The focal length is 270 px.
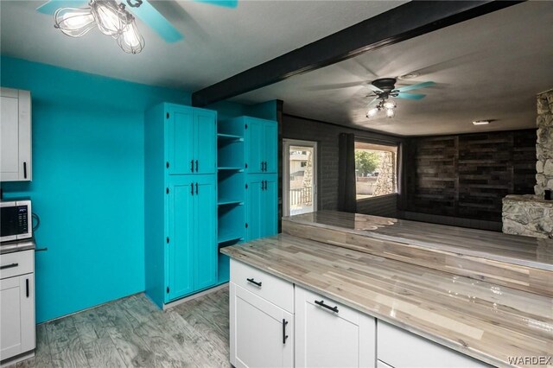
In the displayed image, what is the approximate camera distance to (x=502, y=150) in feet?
22.9

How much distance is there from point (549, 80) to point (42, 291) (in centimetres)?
555

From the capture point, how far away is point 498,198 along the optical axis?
707 centimetres

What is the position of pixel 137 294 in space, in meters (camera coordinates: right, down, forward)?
(-1.56, 1.24, 3.09)

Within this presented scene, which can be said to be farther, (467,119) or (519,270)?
(467,119)

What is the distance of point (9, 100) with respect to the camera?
203 centimetres

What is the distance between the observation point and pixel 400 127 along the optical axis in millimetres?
6406

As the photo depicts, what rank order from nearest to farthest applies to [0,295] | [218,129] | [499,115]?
[0,295] < [218,129] < [499,115]

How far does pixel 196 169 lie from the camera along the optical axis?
9.62 feet

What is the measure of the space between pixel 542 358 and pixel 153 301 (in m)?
3.07

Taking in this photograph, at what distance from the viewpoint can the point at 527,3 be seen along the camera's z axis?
5.14ft

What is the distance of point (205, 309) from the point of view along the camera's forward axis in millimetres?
2789

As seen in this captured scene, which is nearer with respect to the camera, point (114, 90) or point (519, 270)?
point (519, 270)

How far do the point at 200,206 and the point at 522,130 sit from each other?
7.92 metres

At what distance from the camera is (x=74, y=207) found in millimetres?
2637

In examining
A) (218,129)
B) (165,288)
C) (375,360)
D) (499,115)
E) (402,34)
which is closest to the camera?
(375,360)

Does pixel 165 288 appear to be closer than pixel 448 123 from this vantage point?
Yes

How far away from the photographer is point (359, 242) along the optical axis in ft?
6.28

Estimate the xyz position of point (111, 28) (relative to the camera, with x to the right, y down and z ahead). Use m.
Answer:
(-0.80, -0.76, 1.33)

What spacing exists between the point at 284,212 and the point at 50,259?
118 inches

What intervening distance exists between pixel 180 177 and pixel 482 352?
8.51 feet

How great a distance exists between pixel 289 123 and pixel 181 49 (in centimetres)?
262

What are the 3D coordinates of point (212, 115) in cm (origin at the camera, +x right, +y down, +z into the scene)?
(-71, -77, 307)
